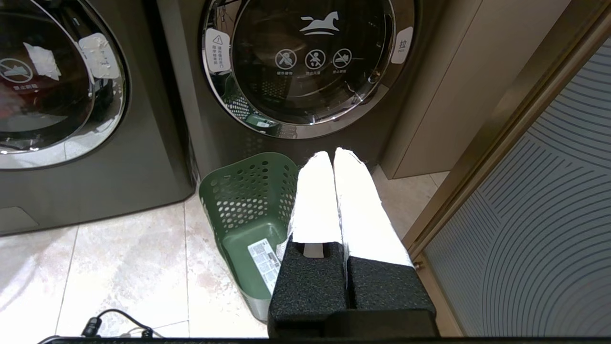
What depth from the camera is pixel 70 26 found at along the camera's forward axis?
592 mm

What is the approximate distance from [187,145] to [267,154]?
279 mm

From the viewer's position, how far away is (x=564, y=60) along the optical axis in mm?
422

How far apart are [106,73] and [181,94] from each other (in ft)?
0.53

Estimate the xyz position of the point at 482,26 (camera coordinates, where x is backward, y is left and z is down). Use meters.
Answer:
(-0.751, -0.447, -0.360)

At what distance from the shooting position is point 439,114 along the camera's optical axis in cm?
97.4

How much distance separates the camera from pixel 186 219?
3.483 ft

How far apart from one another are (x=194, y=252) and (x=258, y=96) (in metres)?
0.55

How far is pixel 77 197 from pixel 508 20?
127.6 centimetres

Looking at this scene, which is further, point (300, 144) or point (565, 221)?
point (300, 144)

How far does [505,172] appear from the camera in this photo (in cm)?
61.4

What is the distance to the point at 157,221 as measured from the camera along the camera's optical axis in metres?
1.04

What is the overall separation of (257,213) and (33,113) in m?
0.63

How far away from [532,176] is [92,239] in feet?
3.93

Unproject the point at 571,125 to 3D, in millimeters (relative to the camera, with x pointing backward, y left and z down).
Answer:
(-472, -422, -72)

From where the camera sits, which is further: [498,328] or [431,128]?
[431,128]

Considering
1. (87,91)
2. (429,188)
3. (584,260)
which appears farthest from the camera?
(429,188)

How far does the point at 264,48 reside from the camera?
2.308ft

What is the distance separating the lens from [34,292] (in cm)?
86.6

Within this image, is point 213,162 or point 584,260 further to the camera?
point 213,162

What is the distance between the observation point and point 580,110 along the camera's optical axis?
0.46 m

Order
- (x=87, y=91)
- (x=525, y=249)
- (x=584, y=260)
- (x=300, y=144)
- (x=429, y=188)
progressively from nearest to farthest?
(x=584, y=260) < (x=525, y=249) < (x=87, y=91) < (x=300, y=144) < (x=429, y=188)

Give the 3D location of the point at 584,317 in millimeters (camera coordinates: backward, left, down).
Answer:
(-512, -480, 249)
